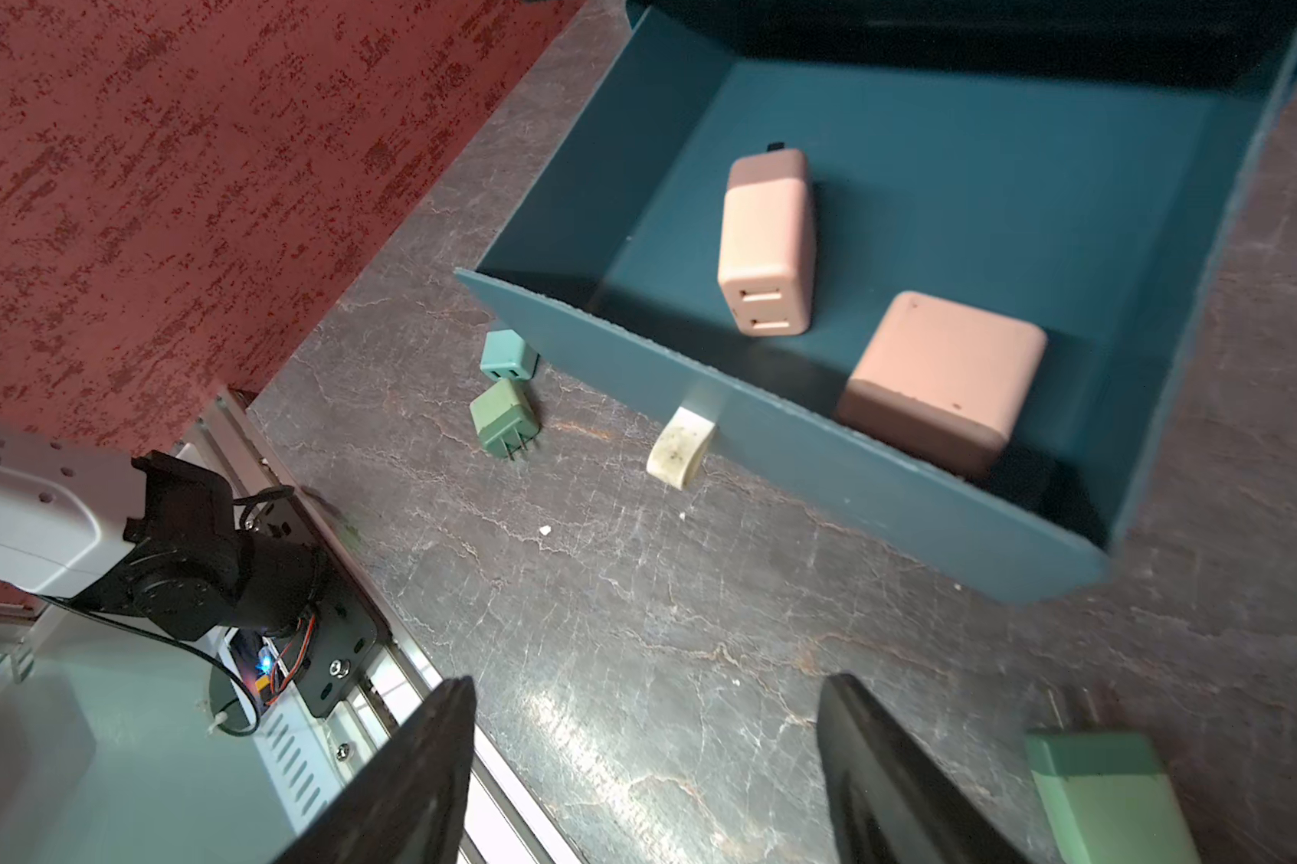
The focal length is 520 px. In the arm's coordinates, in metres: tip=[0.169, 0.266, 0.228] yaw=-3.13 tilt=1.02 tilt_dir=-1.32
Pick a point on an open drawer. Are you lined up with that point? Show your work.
Open drawer: pixel (803, 440)
Where the gripper would land if lowered vertically: (791, 722)
Offset right in the picture ≈ 0.036 m
Offset up in the picture ≈ 0.052 m
Picture right, in the arm's axes = (cos(yaw), sin(yaw)) = (cos(-3.13), sin(-3.13)) = (-1.000, -0.012)
Picture up, in the arm's axes = (-sin(yaw), cos(yaw)) = (0.012, -1.000)
Move = offset right × picture right + offset up × picture up = 0.036 × (-1.000, -0.012) + 0.052 × (0.012, -1.000) = (-0.035, -0.052) m
Goal = tip + move = (0.169, 0.266) + (-0.035, -0.052) = (0.134, 0.214) m
Distance to move = √((-0.035)² + (-0.052)²) = 0.063 m
Lined up (within 0.02 m)? 0.063 ≥ 0.02, so no
